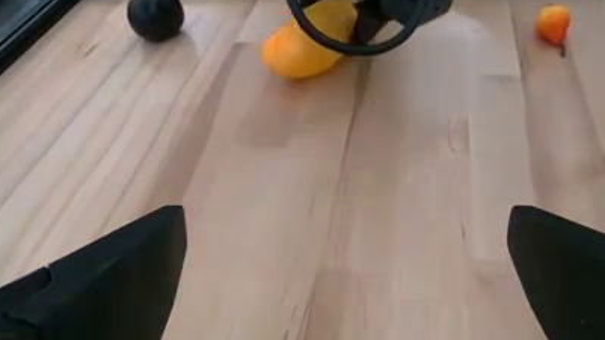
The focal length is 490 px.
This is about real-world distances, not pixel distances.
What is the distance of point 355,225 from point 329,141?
0.086 meters

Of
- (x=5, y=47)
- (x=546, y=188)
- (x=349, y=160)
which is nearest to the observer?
(x=546, y=188)

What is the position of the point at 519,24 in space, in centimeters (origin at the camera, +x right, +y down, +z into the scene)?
(21.3, -14.2, 46.8)

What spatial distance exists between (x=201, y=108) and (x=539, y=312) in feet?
1.237

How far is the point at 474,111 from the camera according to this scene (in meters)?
0.391

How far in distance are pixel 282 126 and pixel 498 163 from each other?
17.0cm

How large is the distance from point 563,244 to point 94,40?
22.38 inches

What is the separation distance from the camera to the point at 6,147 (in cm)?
43.1

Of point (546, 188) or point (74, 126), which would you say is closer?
point (546, 188)

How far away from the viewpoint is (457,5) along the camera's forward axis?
0.506m

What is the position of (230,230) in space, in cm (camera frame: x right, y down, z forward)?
(-4.9, 4.1, 33.7)

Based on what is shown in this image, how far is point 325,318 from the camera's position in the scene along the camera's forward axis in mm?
285

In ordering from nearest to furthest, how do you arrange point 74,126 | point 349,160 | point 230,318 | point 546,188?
point 230,318, point 546,188, point 349,160, point 74,126

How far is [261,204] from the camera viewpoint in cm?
35.0

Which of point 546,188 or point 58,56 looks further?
point 58,56

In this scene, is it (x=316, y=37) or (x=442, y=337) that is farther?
(x=316, y=37)

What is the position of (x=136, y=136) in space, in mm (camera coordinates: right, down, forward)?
(-142, -29, 420)

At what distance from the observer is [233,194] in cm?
36.1

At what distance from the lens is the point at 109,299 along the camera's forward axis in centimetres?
7.5

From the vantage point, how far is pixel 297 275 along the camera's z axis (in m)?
0.306

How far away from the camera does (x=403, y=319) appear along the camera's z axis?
27.8 centimetres

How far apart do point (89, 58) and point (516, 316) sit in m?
0.475

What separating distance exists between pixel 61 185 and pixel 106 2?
12.88 inches
